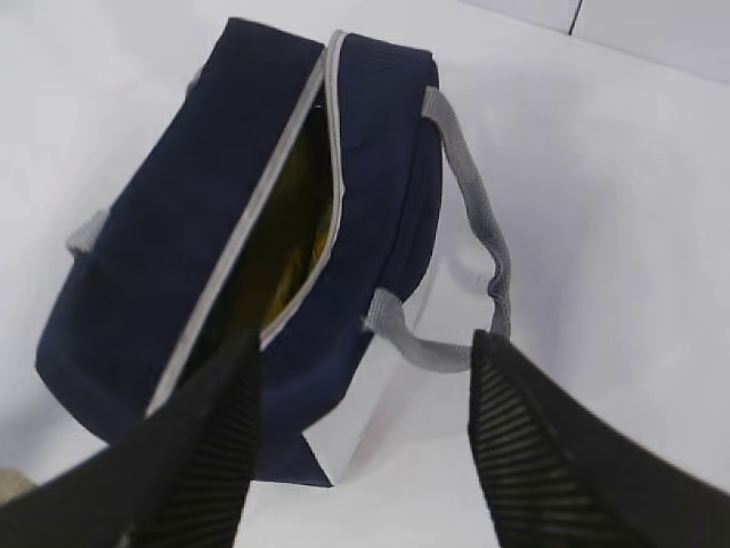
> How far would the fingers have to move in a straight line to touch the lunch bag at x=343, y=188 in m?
0.145
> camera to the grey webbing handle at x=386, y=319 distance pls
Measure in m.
0.230
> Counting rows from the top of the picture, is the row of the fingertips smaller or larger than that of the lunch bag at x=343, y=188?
larger
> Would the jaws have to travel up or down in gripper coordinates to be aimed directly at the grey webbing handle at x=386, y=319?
down
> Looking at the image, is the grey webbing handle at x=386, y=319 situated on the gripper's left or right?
right
